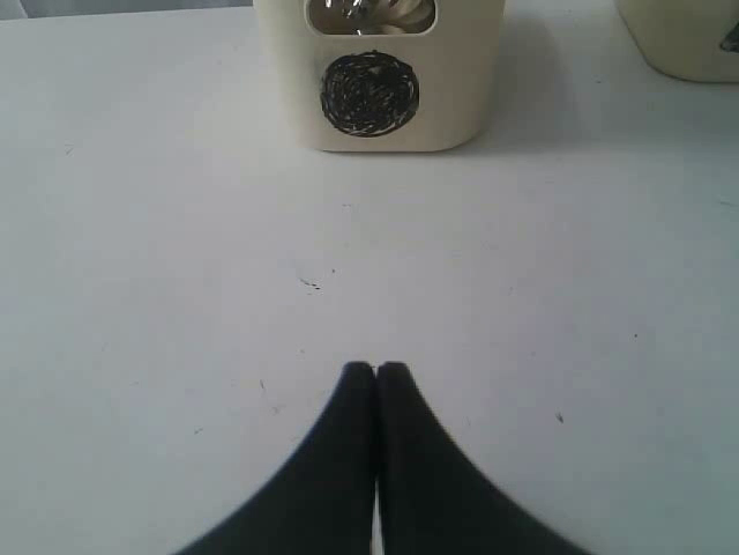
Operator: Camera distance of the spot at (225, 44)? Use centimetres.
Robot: It's 58.4 centimeters away.
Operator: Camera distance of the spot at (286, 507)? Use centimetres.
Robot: It's 6.8 centimeters away.
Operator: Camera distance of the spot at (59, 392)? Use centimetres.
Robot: It's 28.4 centimeters away.
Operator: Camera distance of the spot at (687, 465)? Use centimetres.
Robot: It's 24.2 centimeters away.
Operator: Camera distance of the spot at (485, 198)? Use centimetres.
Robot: It's 38.3 centimeters away.
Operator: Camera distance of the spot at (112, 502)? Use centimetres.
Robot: It's 24.2 centimeters away.
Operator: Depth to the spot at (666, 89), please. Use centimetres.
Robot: Approximately 47.2 centimeters.
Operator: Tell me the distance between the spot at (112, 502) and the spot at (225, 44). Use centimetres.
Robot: It comes to 46.7 centimeters.
